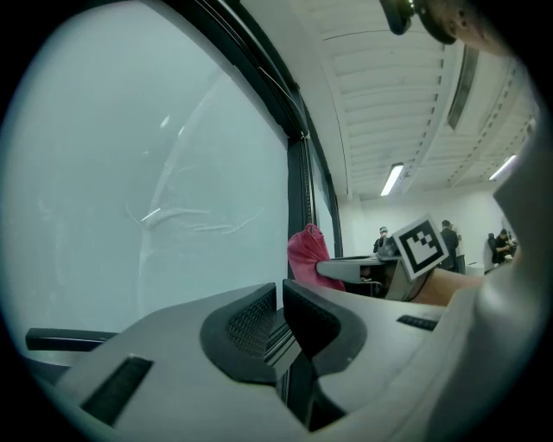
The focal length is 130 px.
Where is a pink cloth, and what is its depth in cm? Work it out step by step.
Position in the image: (306, 246)
Edge pixels: (293, 271), (328, 256)
Size in pixels = sqrt((328 - 293)^2 + (271 - 256)^2) = 38 px
Actual size ≈ 6.7 cm
Distance from the camera = focal length * actual size / size in pixels = 130 * 6.7 / 38 = 22.9 cm
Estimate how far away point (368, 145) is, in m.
1.710
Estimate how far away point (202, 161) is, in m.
0.196
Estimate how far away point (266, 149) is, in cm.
40.4
